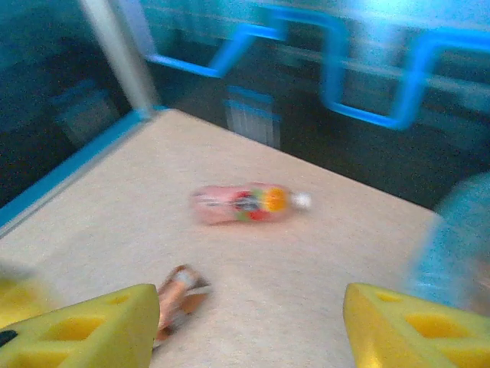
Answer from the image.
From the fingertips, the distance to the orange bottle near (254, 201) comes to 422 millimetres.
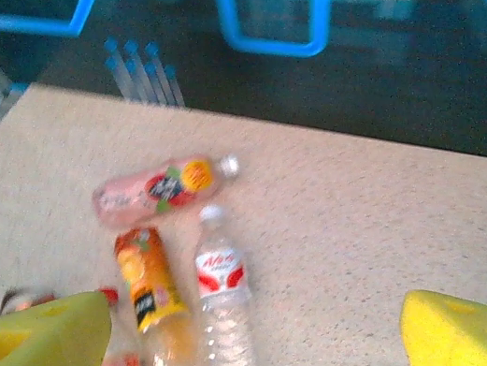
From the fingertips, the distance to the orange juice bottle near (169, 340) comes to 346 millimetres.
